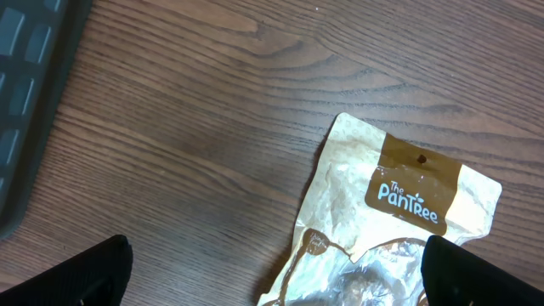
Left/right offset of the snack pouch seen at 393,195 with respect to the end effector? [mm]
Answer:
It comes to 96 mm to the right.
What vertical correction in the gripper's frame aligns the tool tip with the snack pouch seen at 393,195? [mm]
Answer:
It's 52 mm down in the gripper's frame.
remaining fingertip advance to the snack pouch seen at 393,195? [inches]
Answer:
4.3 in forward.
